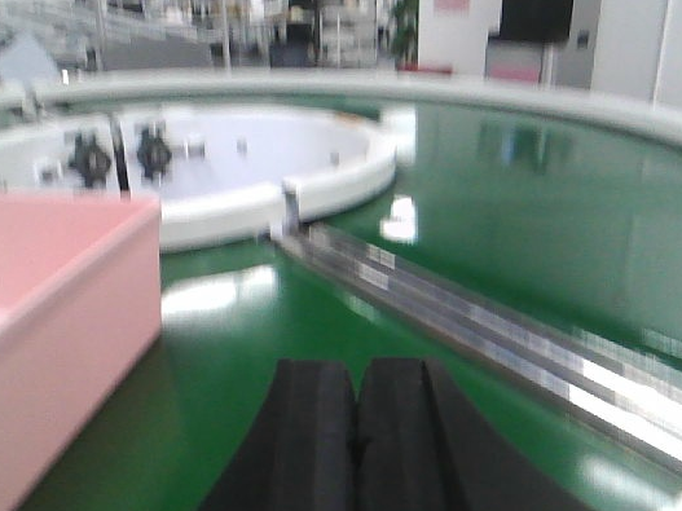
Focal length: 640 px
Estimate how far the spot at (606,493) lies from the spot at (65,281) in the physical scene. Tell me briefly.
The distance separating the spot at (65,281) and the spot at (606,493) is roughly 31.3 cm.
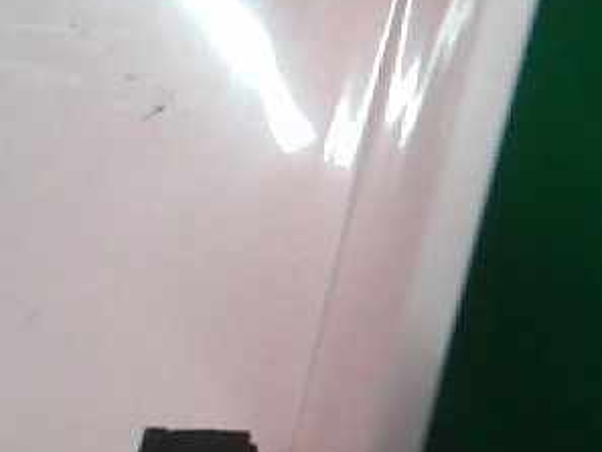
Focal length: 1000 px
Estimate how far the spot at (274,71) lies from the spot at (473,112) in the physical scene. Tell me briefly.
The distance separating the spot at (473,112) and the spot at (274,71) is roughly 9.0 cm.
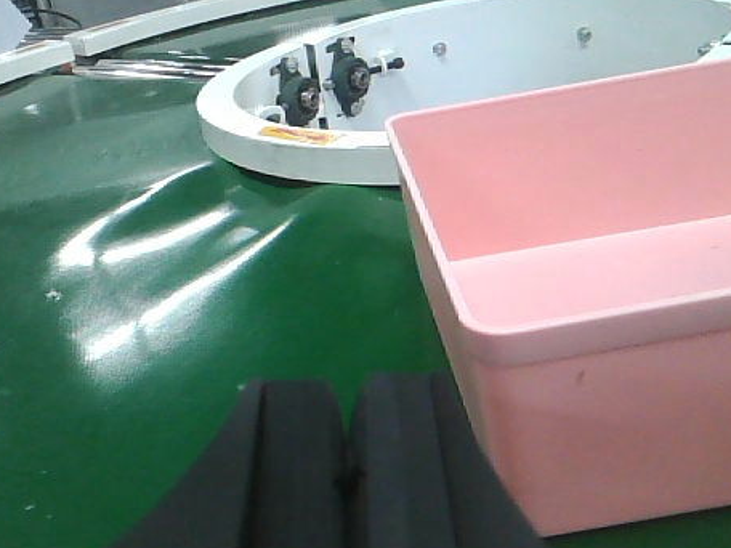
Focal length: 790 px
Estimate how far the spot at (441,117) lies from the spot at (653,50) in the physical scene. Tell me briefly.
The distance separating the spot at (653,50) and the spot at (441,117) is roughly 62.9 cm.
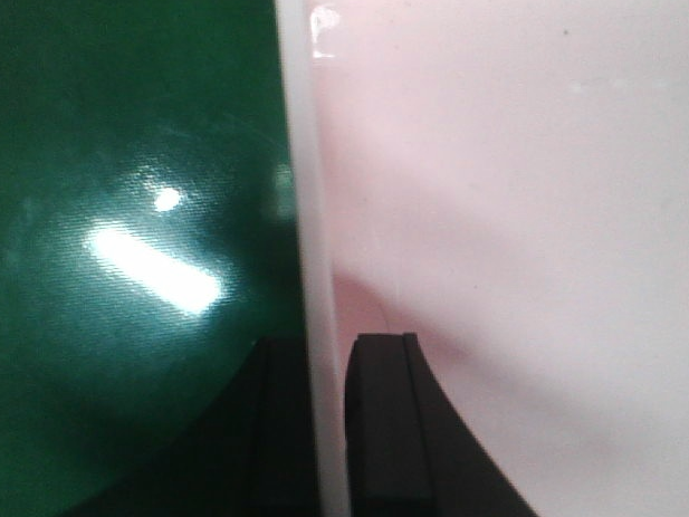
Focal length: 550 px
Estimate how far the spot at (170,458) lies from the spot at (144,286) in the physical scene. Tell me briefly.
The distance separating the spot at (144,286) and the spot at (170,458) is roughly 14.6 cm.
